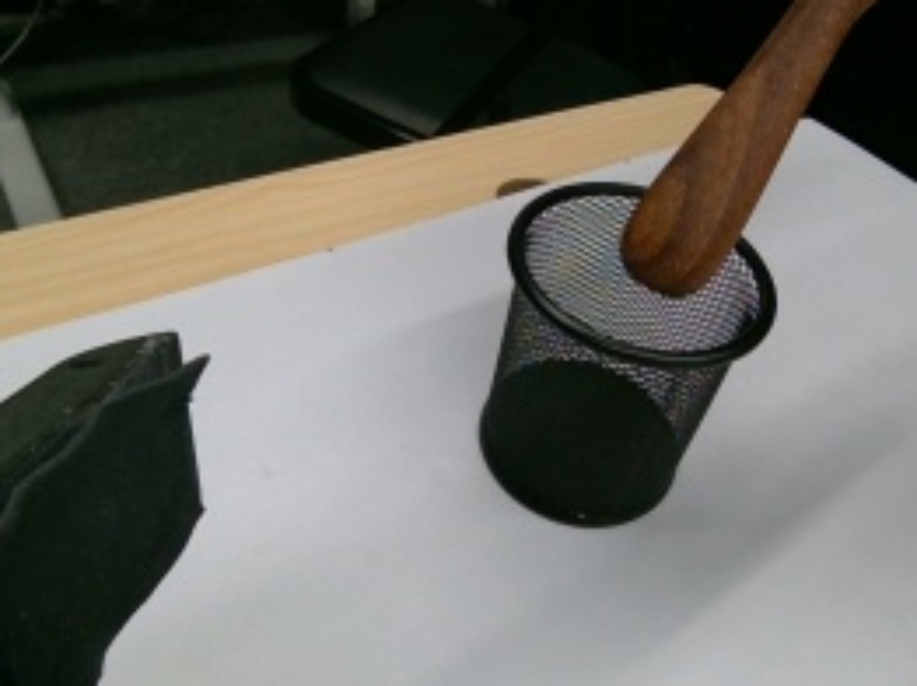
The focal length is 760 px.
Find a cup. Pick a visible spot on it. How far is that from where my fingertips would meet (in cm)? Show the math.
Where the fingertips would meet: at (582, 374), depth ~ 11.2 cm
Cup: at (624, 362), depth ~ 22.4 cm
Ahead = object depth - fingertip depth = 22.4 - 11.2 = 11.2 cm
Right of the fingertips ~ 2.2 cm
Down from the fingertips ~ -0.2 cm
Distance = sqrt(ahead**2 + right**2 + down**2) = sqrt(11.2**2 + 2.2**2 + (-0.2)**2) = 11.4 cm
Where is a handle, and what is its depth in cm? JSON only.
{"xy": [729, 159], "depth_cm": 21.0}
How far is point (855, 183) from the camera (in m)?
0.509
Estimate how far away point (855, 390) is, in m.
0.371
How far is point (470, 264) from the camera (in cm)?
38.9
